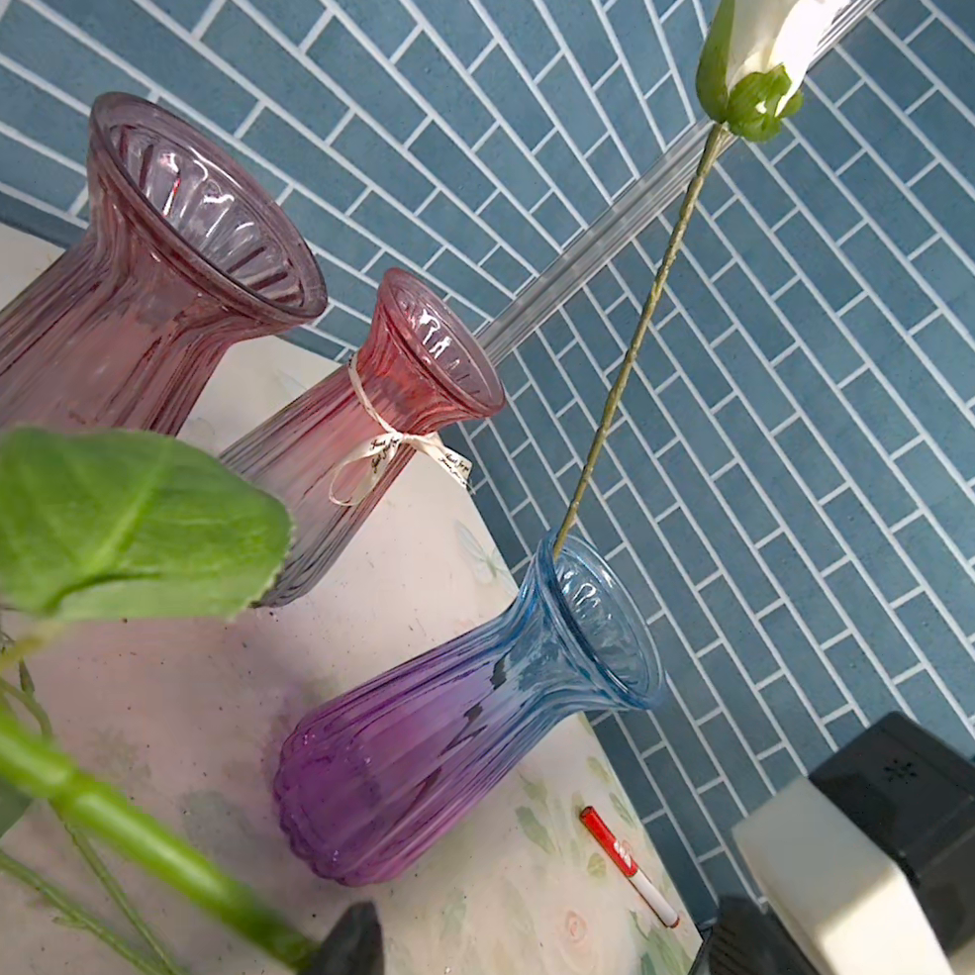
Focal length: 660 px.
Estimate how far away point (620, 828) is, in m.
0.704
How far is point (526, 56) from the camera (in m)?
0.612
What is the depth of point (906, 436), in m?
0.709
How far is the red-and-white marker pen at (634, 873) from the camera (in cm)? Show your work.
True size ≈ 15.1 cm
Edge pixels: (583, 807), (676, 926)
Size in pixels = √((676 − 583)² + (926 − 807)²) = 151 px
Distance from the camera = focal length × true size / size in pixels = 660 × 15.1 / 151 = 66.0 cm
